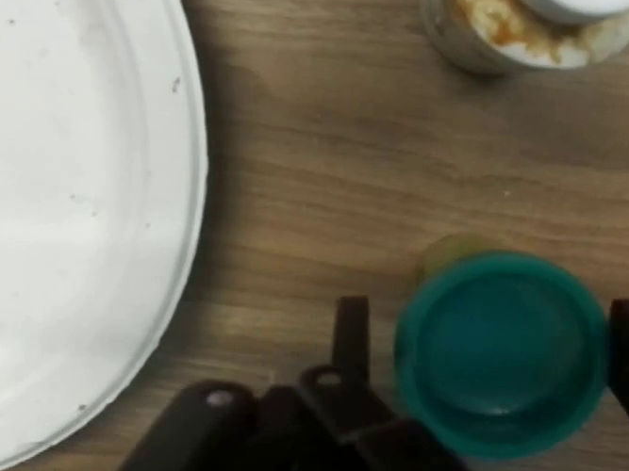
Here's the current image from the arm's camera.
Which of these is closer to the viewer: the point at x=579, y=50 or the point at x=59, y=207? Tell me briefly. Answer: The point at x=579, y=50, it seems.
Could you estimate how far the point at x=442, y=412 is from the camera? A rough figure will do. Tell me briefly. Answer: About 6 in.
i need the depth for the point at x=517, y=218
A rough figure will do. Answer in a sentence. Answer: The point at x=517, y=218 sits about 8 in away.
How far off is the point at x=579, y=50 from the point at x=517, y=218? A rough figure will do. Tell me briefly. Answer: About 4 in apart.
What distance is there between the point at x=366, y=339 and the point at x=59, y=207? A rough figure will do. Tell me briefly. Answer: Close to 5 in.
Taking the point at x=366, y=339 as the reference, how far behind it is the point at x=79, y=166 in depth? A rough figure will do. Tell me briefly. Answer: Roughly 3 in.
